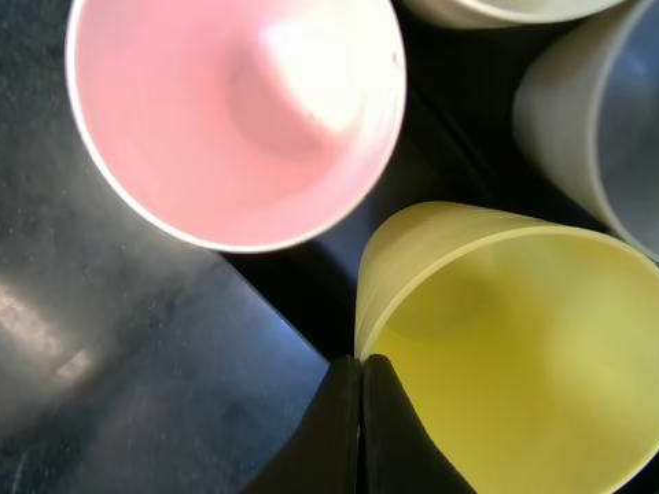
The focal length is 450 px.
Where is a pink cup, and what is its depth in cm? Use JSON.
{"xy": [236, 117], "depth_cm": 16.4}
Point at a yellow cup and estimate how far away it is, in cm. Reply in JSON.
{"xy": [526, 358], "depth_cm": 14.7}
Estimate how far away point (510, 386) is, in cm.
14.4
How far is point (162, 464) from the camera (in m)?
0.240
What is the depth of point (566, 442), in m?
0.120
